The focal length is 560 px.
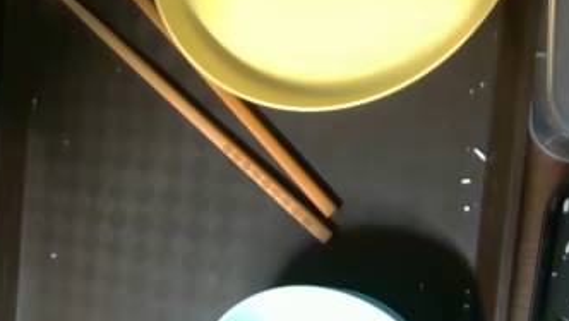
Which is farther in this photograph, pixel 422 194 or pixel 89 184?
pixel 89 184

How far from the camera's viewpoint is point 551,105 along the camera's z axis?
0.246m

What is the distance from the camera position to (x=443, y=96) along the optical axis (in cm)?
26.2

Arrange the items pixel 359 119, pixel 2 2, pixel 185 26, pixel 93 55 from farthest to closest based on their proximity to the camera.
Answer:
1. pixel 2 2
2. pixel 93 55
3. pixel 185 26
4. pixel 359 119

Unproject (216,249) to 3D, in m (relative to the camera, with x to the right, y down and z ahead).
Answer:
(-0.037, 0.049, 0.302)

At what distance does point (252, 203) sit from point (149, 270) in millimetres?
76

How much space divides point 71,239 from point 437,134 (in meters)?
0.224

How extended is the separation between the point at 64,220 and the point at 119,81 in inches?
3.70

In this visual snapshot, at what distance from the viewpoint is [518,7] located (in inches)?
9.87

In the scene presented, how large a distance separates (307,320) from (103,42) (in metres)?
0.198

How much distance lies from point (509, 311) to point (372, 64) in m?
0.128

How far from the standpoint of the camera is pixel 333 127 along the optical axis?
280 mm

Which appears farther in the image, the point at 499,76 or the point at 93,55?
the point at 93,55

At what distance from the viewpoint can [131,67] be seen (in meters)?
0.320

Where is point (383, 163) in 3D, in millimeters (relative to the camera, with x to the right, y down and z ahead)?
(47, 2, 272)

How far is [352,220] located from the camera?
10.91 inches

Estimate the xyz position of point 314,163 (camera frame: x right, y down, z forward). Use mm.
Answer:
(15, 2, 283)

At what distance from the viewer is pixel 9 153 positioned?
35.1cm

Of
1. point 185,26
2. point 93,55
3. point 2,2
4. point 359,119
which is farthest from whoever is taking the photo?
point 2,2

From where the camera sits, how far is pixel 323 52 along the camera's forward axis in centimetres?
28.1

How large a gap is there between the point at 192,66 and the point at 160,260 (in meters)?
0.111

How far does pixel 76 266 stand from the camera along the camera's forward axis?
0.335m

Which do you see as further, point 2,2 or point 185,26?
point 2,2
